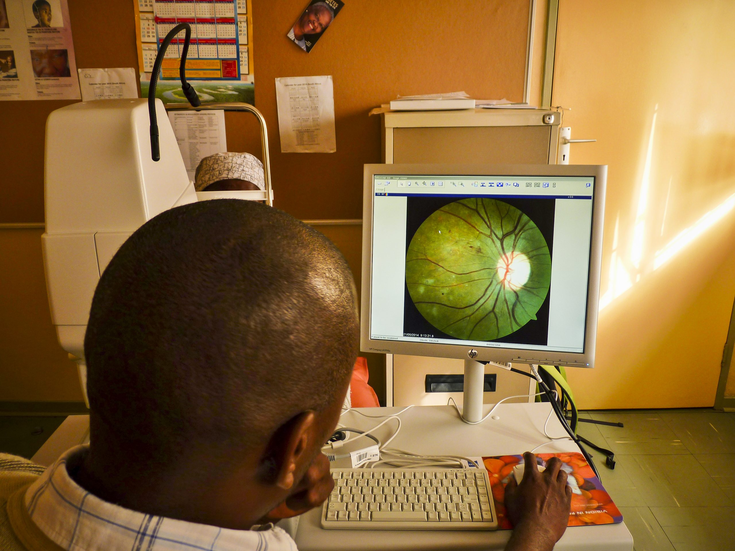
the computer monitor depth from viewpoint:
3 ft
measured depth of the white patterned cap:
5 ft
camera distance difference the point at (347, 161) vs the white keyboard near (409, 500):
4 ft
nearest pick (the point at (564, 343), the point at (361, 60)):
the point at (564, 343)
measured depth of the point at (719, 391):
7 ft
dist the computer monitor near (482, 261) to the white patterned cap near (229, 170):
3 ft
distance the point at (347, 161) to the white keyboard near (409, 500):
5 ft
